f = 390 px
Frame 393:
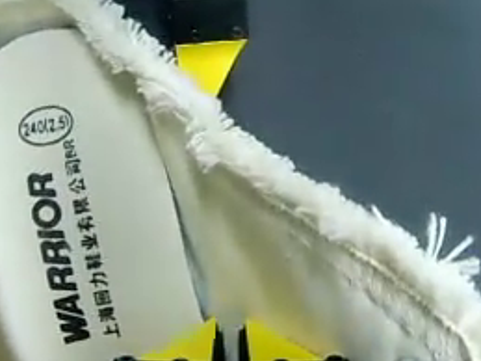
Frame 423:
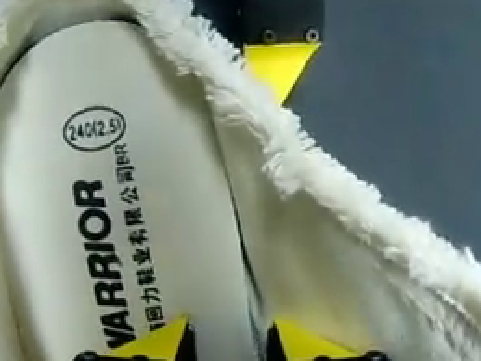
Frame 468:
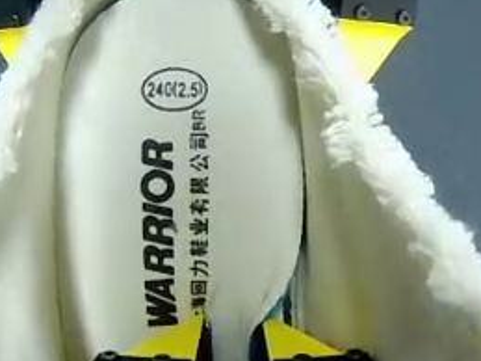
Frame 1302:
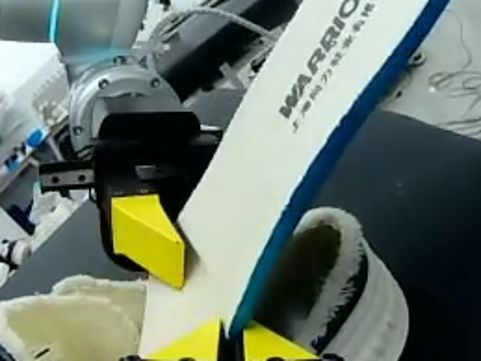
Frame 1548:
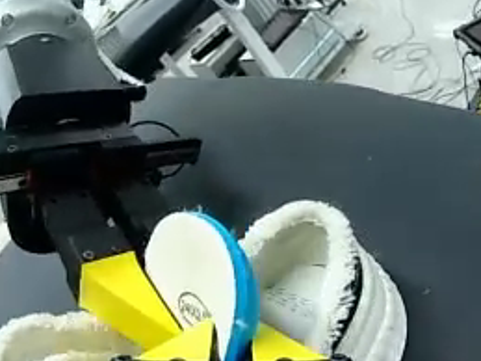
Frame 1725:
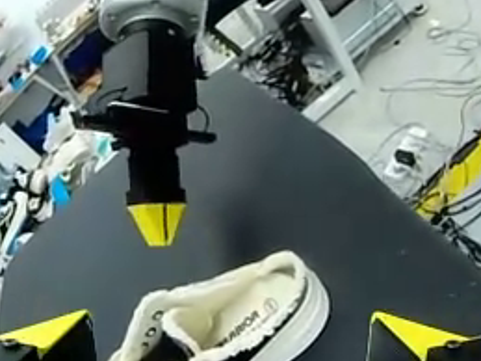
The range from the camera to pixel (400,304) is 28.2 centimetres.
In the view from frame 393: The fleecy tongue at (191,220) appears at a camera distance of 11.0 centimetres.
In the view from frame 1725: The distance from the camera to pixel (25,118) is 411.8 centimetres.
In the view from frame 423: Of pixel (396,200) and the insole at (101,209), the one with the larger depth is pixel (396,200).
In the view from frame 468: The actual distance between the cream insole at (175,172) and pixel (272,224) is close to 3.0 centimetres.
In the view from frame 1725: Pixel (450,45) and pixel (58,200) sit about 177.6 centimetres from each other.
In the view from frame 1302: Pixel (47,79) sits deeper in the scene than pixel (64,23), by 375.8 centimetres.
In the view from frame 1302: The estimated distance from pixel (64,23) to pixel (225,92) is 30.0 centimetres.
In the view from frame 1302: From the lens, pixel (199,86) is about 125.9 centimetres away.
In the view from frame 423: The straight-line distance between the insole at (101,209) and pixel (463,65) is 14.8 centimetres.
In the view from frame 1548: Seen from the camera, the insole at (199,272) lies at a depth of 11.4 centimetres.
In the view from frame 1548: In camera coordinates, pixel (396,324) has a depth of 12.9 centimetres.
